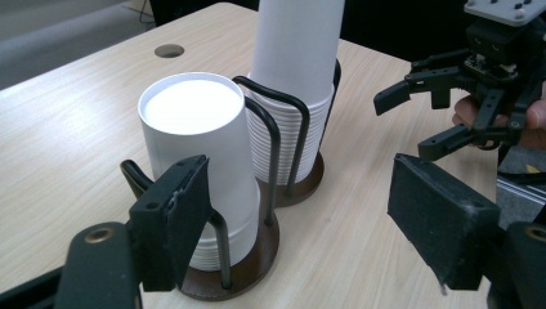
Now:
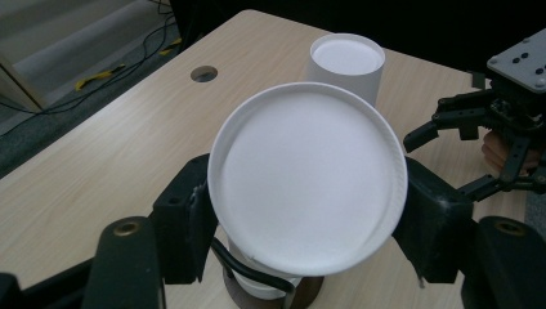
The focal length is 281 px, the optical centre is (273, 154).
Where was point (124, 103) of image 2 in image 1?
[74, 70]
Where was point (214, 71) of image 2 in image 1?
[181, 50]
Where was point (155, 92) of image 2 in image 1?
[112, 62]
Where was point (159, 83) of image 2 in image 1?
[118, 54]
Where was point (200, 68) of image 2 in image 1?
[166, 46]
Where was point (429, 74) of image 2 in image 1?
[400, 69]
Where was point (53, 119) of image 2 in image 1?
hidden
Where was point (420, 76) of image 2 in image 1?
[392, 70]
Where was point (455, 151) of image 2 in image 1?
[425, 136]
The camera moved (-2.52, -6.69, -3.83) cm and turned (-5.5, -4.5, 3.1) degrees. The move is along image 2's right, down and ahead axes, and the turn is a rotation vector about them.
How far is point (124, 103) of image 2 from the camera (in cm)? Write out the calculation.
In image 1: (74, 70)
Lens distortion: small
With the camera's turn undone = (74, 70) rotated by (5.5, 4.5, -3.1) degrees = (95, 55)
Disparity in y = 55 - 103 = -48 px
Pixels from centre = 55 - 154 = -99 px
Depth = (focal length · move down - pixels from centre · move ahead) / disparity = (281 · (-6.69) - (-99) · (-3.83)) / (-48) = (-1879.89 - 379.17) / (-48) = -2259.06 / (-48) = 47.1 cm
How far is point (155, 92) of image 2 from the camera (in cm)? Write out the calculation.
In image 1: (112, 62)
Lens distortion: small
With the camera's turn undone = (112, 62) rotated by (5.5, 4.5, -3.1) degrees = (130, 44)
Disparity in y = 44 - 92 = -48 px
Pixels from centre = 44 - 154 = -110 px
Depth = (focal length · move down - pixels from centre · move ahead) / disparity = (281 · (-6.69) - (-110) · (-3.83)) / (-48) = (-1879.89 - 421.3) / (-48) = -2301.19 / (-48) = 47.9 cm
